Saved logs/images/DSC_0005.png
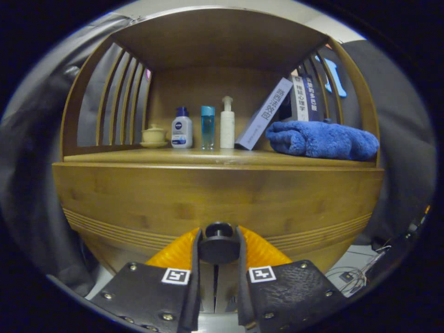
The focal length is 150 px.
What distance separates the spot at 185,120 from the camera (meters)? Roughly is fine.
Looks like 0.43 meters.
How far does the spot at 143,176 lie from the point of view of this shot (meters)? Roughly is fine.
Depth: 0.16 meters.
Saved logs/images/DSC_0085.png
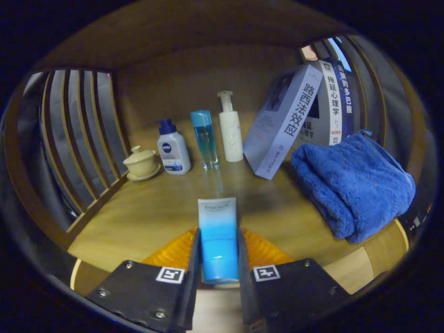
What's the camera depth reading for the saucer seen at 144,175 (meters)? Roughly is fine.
It's roughly 0.30 meters from the lens.
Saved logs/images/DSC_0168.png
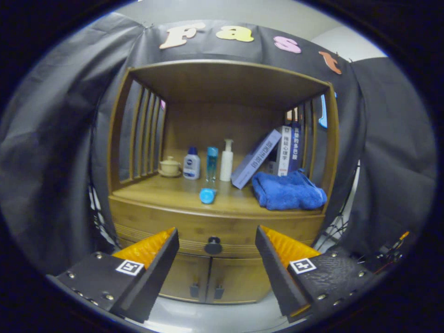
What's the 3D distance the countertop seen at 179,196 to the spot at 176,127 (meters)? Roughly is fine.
That's roughly 0.39 meters.
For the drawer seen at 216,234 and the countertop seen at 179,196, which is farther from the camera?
My answer is the countertop.
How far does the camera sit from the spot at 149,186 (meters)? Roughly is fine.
Looks like 0.40 meters.
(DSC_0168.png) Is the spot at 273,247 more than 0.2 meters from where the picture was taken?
No.
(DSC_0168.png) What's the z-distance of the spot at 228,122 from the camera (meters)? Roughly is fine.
Roughly 0.61 meters from the viewpoint.
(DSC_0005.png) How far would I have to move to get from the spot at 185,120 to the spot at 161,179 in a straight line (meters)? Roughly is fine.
roughly 0.32 meters
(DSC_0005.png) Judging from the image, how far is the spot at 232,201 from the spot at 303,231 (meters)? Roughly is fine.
roughly 0.13 meters
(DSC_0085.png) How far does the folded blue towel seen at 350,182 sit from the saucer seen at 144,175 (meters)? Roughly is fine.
It comes to 0.36 meters.
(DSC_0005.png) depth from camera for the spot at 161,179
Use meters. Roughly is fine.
Roughly 0.16 meters.
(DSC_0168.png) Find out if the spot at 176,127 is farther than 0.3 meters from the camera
Yes.
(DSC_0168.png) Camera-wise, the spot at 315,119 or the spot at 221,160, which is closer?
Should be the spot at 315,119.
